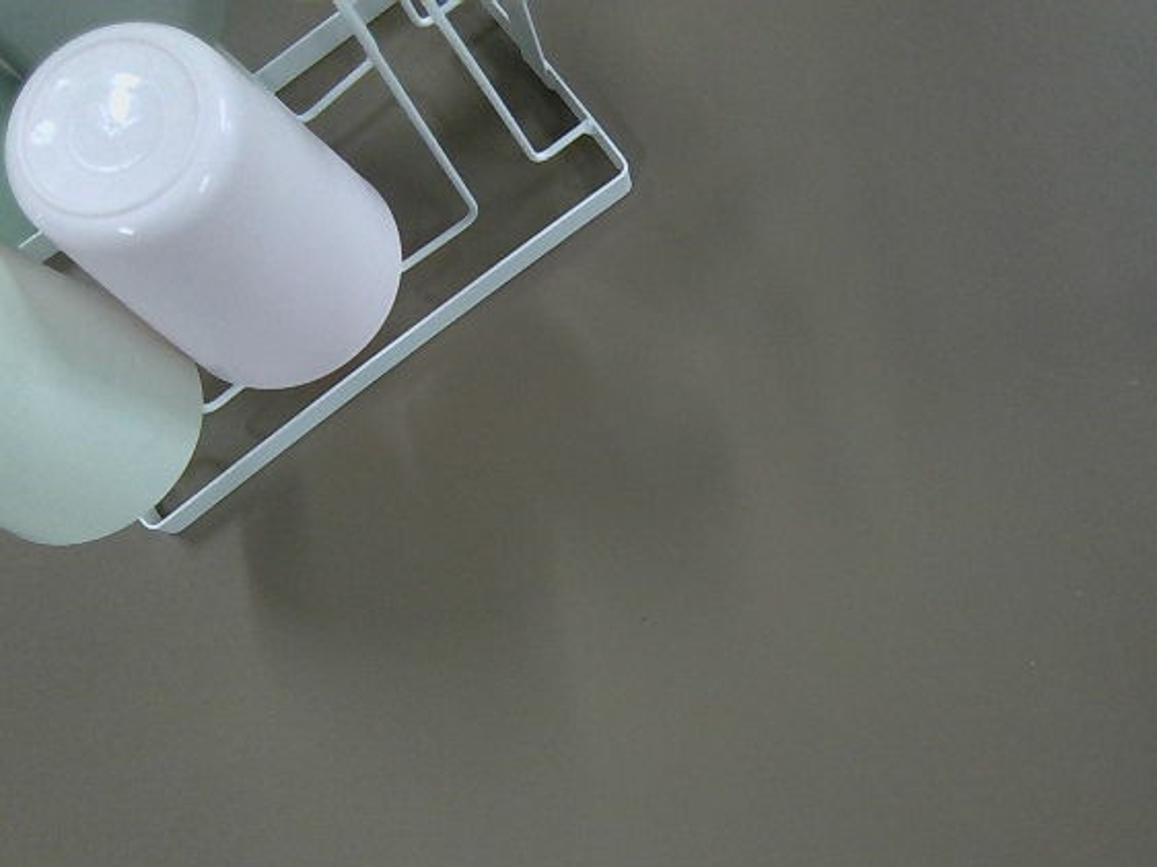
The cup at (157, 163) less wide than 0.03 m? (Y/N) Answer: N
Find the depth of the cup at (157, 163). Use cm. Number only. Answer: 21.1
